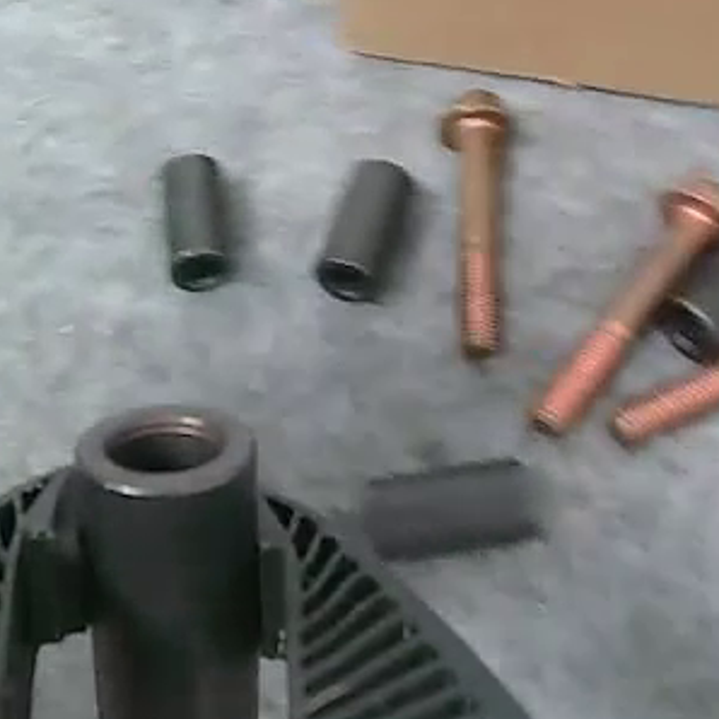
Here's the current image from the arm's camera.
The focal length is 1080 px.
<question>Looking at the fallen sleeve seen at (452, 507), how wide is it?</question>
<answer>~0.7 inches</answer>
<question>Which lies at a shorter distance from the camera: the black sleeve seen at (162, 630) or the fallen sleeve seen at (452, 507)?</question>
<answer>The black sleeve</answer>
